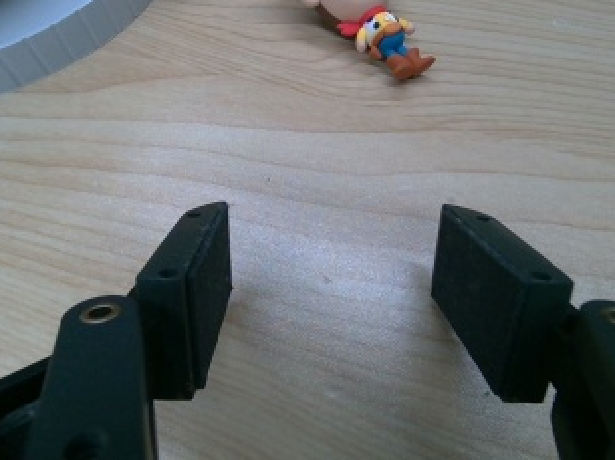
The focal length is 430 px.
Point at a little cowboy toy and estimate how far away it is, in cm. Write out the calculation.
Position in the image: (379, 34)
Edge pixels: (363, 15), (421, 72)
Apparent size = sqrt((421 - 363)^2 + (72 - 15)^2) = 81 px
Actual size ≈ 2.8 cm
Depth = focal length * actual size / apparent size = 430 * 2.8 / 81 = 14.9 cm
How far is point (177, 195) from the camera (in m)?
0.127
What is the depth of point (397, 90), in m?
0.144
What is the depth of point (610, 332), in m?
0.061
